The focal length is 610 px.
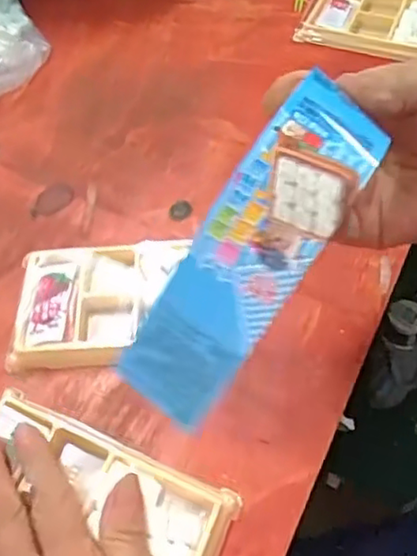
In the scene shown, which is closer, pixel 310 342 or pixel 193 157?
pixel 310 342

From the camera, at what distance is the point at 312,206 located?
0.202m

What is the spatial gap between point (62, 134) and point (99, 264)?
0.452 ft

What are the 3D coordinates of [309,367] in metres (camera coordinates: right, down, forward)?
(0.055, 0.048, 0.349)

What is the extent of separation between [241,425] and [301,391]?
38 millimetres

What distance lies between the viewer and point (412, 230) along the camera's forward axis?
10.97 inches

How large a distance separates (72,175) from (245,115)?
13.8 cm

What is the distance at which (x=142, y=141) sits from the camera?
0.448 meters

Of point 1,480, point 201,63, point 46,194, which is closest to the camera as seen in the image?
point 1,480

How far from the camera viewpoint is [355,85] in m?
0.226

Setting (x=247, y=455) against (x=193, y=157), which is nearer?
(x=247, y=455)

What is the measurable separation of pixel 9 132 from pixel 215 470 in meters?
0.298

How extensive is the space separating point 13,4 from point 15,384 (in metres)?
0.368

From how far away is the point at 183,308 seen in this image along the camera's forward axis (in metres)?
0.217

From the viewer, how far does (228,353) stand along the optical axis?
0.213 meters

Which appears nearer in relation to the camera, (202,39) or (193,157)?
(193,157)

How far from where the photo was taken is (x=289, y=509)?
0.313m

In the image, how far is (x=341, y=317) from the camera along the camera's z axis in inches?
14.34

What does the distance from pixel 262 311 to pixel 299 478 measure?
0.476 feet

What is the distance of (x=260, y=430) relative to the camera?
33.1 centimetres

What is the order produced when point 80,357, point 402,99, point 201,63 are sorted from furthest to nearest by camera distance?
1. point 201,63
2. point 80,357
3. point 402,99

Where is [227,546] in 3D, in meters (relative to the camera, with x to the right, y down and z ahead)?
(0.008, 0.122, 0.300)

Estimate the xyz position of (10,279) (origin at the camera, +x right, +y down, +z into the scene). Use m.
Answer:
(-0.127, 0.001, 0.386)
